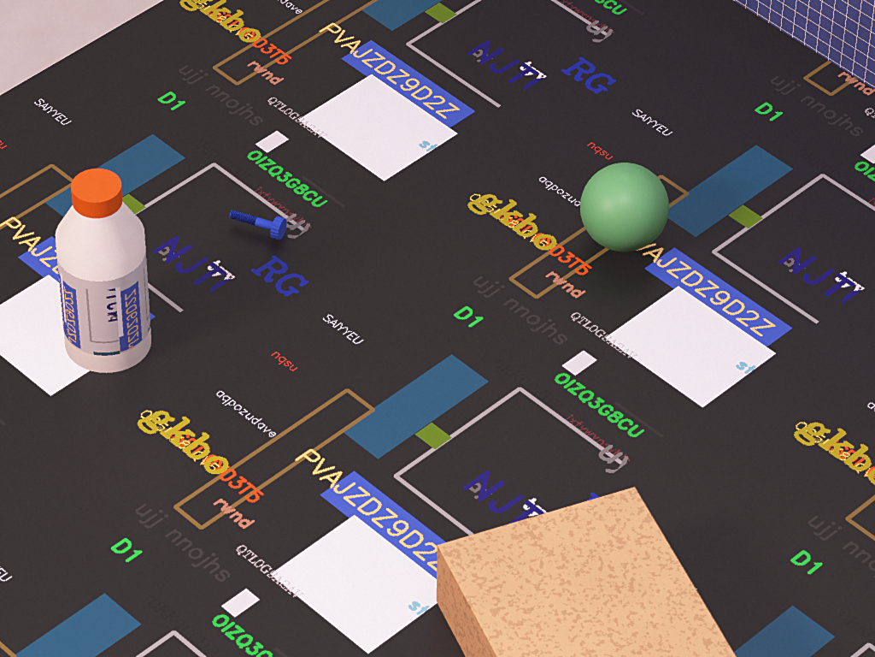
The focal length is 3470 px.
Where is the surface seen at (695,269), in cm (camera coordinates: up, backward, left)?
(3.7, -221.9, -16.5)

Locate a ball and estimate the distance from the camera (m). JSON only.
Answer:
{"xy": [624, 207], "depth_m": 2.189}

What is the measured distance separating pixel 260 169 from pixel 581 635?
1.580 feet

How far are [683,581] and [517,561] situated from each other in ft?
0.31

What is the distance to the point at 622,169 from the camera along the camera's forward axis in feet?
7.22

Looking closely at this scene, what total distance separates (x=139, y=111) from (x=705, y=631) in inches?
23.74

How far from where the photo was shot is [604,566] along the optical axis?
197.3 cm

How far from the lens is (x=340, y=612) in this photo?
2012 mm

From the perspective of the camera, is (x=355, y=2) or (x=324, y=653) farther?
(x=355, y=2)

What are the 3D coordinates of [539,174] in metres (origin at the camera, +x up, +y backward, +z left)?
(0.101, -2.281, -0.067)

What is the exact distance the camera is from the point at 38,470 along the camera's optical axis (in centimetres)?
208.8

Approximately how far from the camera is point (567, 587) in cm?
196.2

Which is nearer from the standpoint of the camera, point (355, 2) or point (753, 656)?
point (753, 656)

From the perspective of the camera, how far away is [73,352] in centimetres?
214.6

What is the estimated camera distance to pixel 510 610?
1.95 m

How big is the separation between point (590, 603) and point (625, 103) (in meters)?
0.49

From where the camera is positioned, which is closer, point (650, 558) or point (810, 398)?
point (650, 558)

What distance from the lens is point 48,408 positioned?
2.12 m
